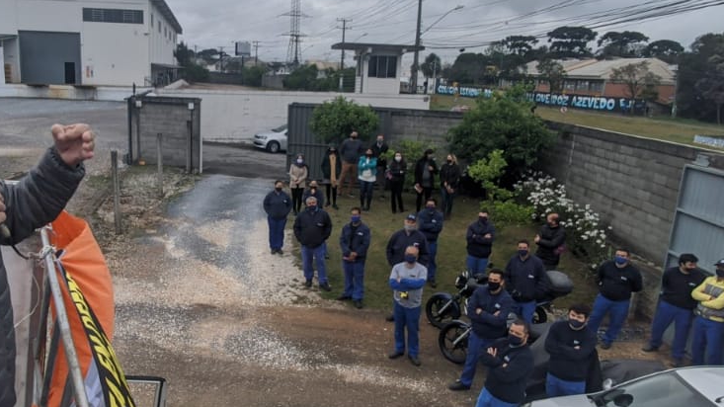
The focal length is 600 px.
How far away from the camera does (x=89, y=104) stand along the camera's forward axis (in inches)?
1405

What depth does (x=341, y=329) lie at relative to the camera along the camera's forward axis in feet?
29.4

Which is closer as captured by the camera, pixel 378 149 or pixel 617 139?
pixel 617 139

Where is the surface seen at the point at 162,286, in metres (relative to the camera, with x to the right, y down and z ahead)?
(-3.32, 1.39, 9.58)

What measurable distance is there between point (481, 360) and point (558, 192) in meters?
8.61

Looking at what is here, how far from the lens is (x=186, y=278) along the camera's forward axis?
10.1 m

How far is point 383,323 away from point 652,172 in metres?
5.67

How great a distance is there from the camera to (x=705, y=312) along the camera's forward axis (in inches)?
341

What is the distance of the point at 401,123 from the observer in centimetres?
1745

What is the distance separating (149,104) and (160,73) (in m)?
35.4

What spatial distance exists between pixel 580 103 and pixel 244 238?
4977cm

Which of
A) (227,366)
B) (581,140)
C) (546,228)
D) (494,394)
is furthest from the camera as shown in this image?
(581,140)

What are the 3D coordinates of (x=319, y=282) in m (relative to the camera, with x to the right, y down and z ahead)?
(-0.78, 1.36, 10.45)

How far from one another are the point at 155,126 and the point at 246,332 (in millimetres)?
11751

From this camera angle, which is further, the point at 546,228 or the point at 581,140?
the point at 581,140

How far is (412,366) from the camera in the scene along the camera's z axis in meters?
8.14

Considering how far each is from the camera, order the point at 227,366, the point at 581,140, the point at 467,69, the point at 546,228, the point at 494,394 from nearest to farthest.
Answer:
the point at 494,394, the point at 227,366, the point at 546,228, the point at 581,140, the point at 467,69

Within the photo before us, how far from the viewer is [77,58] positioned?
1655 inches

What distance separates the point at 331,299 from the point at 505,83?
173ft

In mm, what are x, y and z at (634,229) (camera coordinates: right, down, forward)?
(4923, 465, 11891)

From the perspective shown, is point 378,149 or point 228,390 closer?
point 228,390

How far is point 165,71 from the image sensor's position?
53.6 meters

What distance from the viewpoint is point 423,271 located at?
808 cm
